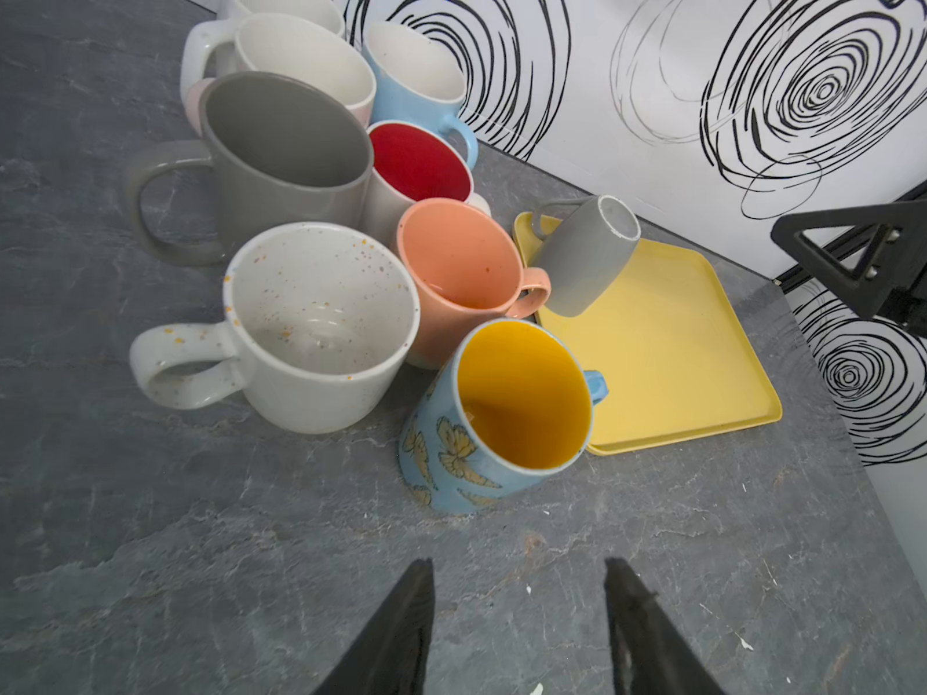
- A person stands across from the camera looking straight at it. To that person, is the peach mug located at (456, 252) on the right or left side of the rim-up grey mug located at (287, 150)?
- Left
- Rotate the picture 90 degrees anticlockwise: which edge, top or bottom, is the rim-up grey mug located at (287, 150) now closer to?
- Bottom
